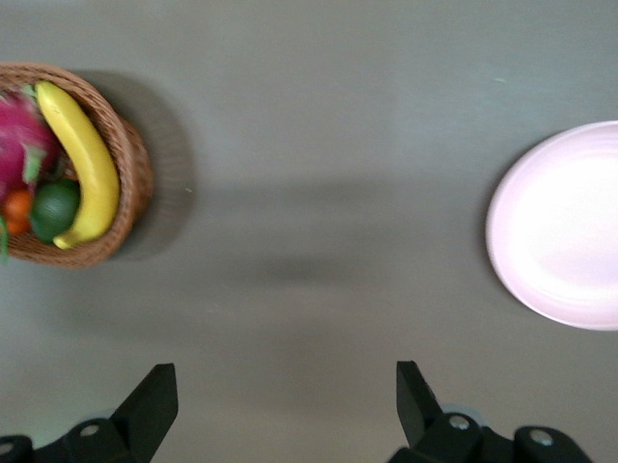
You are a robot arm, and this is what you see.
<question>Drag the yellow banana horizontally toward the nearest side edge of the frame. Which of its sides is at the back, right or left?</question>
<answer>right</answer>
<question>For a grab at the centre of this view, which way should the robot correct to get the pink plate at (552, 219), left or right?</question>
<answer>right</answer>
